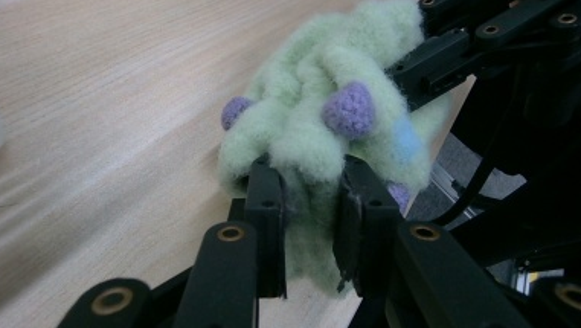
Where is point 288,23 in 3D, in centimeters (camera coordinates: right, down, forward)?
(-0.1, -8.8, 20.6)

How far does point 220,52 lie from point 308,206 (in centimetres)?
11.2

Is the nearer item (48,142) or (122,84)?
(48,142)

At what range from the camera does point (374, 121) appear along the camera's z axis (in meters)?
0.092

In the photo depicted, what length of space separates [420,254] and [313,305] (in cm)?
8.7

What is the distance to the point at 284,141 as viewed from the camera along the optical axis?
0.089 meters

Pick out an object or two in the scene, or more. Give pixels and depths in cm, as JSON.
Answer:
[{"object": "green fluff", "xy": [316, 164], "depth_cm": 8.5}]

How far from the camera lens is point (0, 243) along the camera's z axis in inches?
3.82

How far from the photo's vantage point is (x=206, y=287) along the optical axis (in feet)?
0.176

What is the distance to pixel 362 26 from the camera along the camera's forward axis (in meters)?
0.106

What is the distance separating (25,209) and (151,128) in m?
0.051

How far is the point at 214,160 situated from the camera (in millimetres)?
142

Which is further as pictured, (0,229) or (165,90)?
(165,90)

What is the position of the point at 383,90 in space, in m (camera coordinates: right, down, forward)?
(0.027, -0.021, 0.096)

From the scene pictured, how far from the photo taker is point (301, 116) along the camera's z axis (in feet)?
0.303

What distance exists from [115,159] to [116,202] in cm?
1.7

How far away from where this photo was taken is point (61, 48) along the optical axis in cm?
13.0

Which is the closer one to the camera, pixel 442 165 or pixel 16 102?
pixel 16 102
